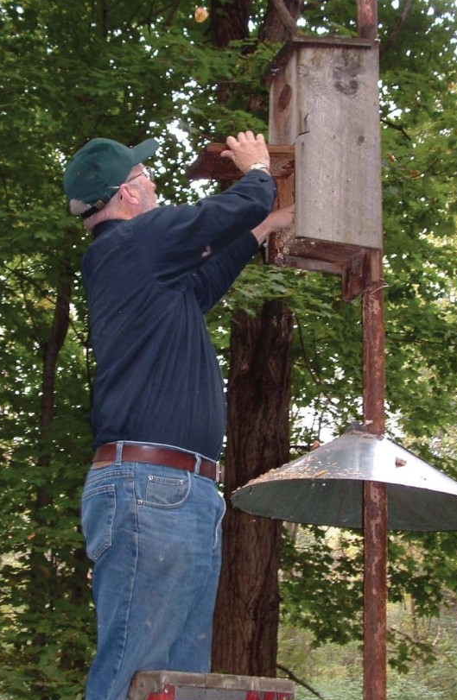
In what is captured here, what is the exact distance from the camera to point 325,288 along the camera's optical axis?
25.8 ft

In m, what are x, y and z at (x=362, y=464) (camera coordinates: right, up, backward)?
(0.38, -0.33, -2.69)

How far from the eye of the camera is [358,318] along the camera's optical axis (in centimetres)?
850

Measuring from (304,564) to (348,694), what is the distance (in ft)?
35.3

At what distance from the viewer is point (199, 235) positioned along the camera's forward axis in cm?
266

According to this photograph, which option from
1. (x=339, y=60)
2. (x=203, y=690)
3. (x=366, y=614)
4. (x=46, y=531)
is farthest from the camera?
(x=46, y=531)

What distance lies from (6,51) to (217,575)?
5858mm

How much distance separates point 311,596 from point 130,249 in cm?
640

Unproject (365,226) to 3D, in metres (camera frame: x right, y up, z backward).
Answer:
(0.49, 0.44, -3.33)

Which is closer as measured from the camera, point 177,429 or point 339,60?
point 177,429

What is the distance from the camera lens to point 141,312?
8.84 feet

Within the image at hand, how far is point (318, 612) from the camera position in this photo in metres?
8.43

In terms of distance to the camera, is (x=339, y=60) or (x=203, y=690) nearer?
(x=203, y=690)

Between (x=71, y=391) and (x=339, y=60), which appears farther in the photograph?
(x=71, y=391)

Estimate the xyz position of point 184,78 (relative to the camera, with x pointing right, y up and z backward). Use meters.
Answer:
(-0.31, 1.90, -6.60)

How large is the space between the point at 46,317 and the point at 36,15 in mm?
2668

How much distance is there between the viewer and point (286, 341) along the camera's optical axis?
7570mm

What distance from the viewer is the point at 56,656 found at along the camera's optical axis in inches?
257

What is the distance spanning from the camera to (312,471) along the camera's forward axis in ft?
8.87

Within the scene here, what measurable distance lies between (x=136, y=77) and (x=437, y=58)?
3258mm

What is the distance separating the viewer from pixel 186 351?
2695 mm

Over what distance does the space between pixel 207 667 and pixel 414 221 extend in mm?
5494

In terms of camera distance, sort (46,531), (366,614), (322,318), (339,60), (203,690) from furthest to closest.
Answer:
(322,318)
(46,531)
(339,60)
(366,614)
(203,690)
